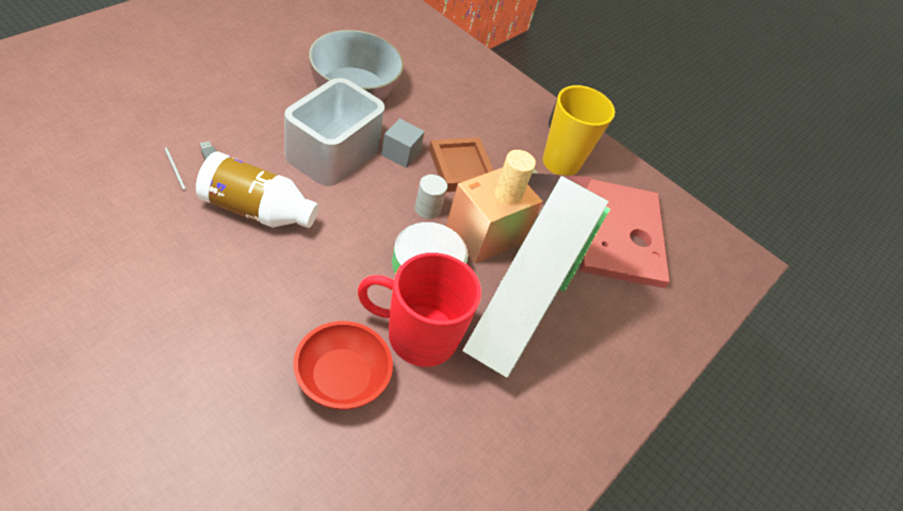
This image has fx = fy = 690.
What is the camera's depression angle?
approx. 51 degrees

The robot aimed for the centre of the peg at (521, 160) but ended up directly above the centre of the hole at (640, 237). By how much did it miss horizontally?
approx. 19 cm

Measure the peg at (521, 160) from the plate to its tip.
approx. 6 cm

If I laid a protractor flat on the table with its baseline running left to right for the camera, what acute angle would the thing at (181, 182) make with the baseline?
approx. 60 degrees

